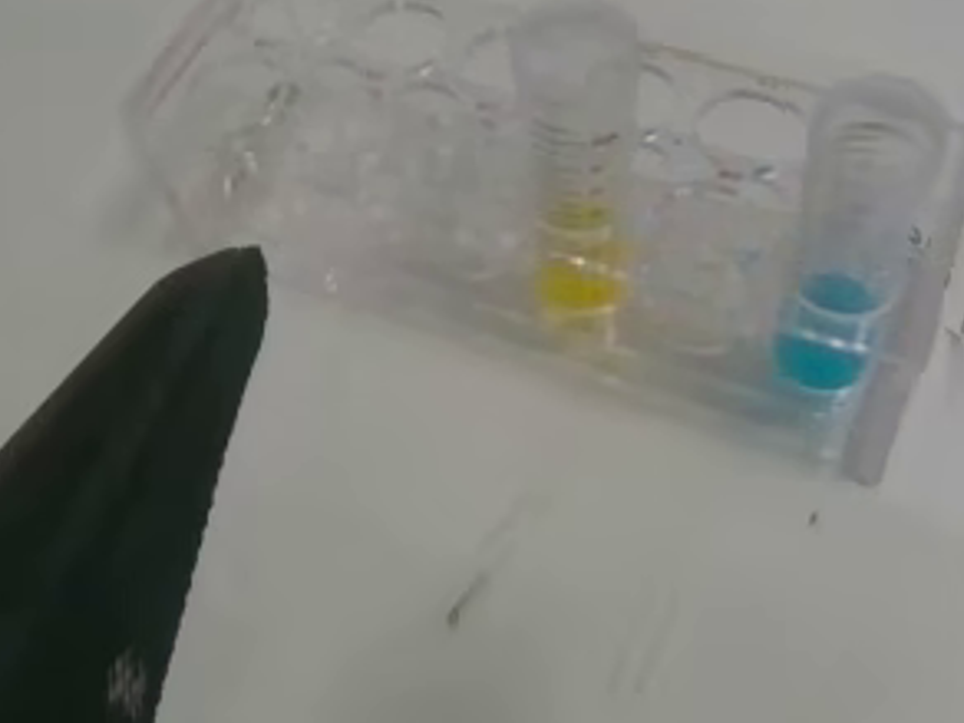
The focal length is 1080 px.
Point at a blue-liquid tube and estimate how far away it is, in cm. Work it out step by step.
Pixel: (879, 123)
Endpoints: (801, 219), (911, 253)
Span in pixels = sqrt((911 - 801)^2 + (253 - 219)^2) = 115 px
Physical span ≈ 2.8 cm
Depth = focal length * physical span / span in pixels = 1080 * 2.8 / 115 = 26.3 cm
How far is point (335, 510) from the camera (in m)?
0.321
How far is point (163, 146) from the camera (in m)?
0.398
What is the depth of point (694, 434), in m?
0.329
